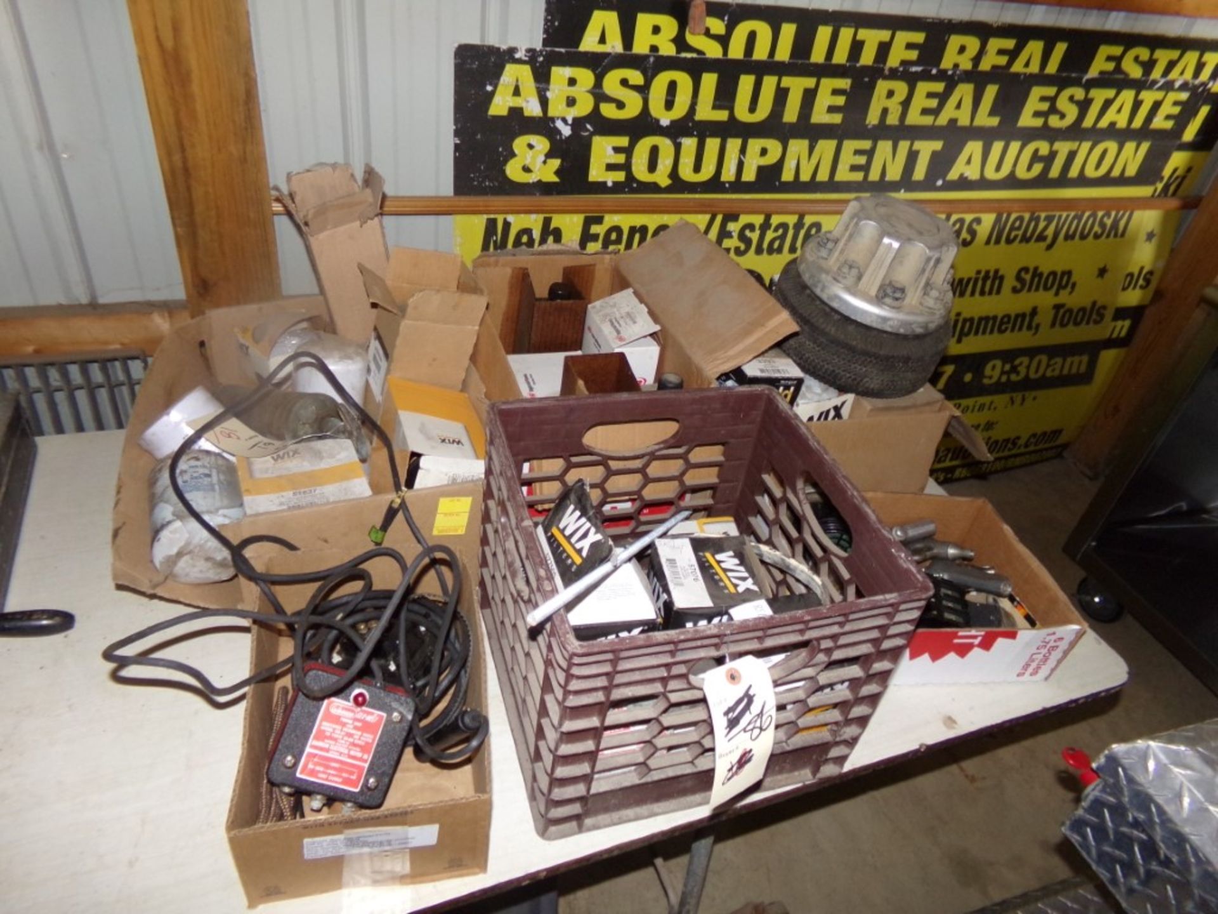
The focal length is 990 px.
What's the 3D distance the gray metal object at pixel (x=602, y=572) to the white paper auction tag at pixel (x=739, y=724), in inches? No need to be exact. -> They're about 6 inches apart.
